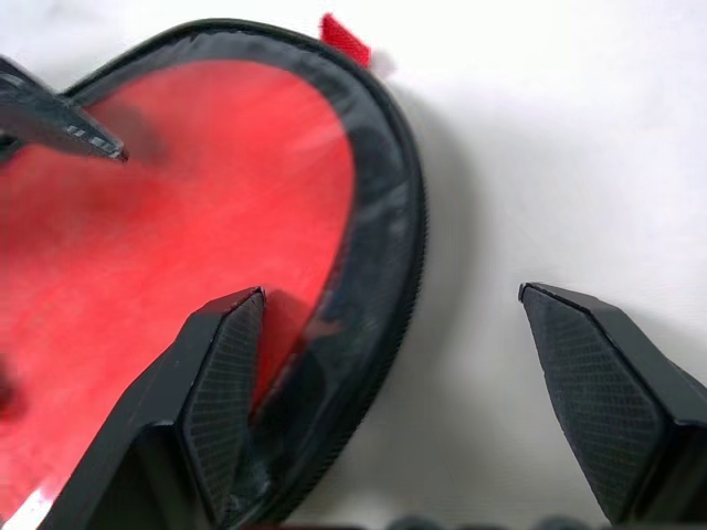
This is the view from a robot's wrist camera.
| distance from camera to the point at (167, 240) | 0.127 meters. |
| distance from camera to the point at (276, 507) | 0.080 meters. |
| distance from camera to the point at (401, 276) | 0.103 meters. |
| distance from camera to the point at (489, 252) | 0.121 meters. |
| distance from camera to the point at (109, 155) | 0.141 meters. |
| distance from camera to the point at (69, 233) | 0.137 meters. |
